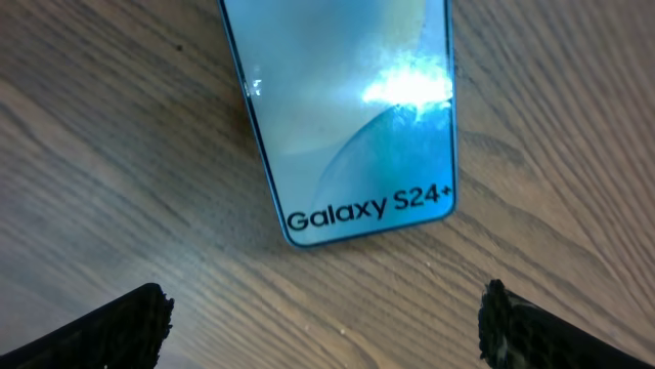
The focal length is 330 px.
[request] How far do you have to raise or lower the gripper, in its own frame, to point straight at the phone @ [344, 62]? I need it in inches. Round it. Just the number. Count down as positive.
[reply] -2
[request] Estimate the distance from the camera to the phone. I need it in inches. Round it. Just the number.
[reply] 5
